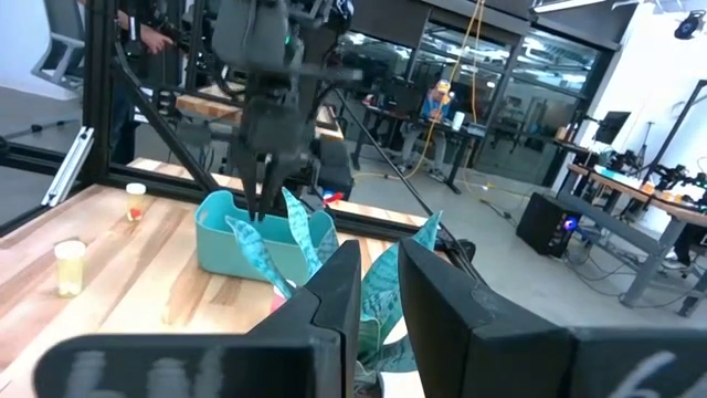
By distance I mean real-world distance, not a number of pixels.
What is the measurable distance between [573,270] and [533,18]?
3.440 m

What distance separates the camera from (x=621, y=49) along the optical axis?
493.1cm

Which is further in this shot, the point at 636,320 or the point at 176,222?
the point at 636,320

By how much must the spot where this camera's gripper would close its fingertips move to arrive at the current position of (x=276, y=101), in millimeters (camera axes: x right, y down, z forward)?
(-83, -111, 241)

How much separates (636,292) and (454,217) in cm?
154.7

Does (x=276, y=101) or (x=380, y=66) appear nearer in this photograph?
(x=276, y=101)

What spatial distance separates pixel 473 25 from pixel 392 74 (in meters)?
1.280

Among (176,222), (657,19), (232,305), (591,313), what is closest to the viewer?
(232,305)

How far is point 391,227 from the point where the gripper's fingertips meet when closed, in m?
0.724

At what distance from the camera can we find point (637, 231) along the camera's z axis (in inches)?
110.29

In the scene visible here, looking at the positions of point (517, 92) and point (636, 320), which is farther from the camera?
point (517, 92)

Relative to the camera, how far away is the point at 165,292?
18.20 inches

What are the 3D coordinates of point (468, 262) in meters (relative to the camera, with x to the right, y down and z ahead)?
(0.245, 0.138, 0.753)

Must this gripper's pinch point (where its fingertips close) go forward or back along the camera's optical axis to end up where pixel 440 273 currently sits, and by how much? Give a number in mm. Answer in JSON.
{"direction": "back", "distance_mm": 28}

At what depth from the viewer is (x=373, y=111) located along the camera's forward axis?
4349 millimetres

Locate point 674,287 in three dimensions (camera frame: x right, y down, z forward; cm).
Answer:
(265.3, 75.2, 294.5)

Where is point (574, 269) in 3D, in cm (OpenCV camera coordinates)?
(196.9, 64.0, 316.3)

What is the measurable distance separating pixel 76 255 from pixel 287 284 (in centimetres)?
29.2

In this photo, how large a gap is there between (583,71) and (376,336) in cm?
613.7

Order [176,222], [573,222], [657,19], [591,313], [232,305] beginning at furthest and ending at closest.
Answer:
[657,19], [573,222], [591,313], [176,222], [232,305]

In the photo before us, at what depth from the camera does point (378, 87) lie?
431.8cm

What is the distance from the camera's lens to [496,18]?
15.495 feet

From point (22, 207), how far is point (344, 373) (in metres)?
0.700

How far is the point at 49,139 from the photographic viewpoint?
2697 mm

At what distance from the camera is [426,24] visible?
4673 millimetres

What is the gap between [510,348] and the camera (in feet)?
0.153

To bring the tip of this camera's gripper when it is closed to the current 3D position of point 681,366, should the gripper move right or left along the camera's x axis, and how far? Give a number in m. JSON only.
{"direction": "right", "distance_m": 0.023}
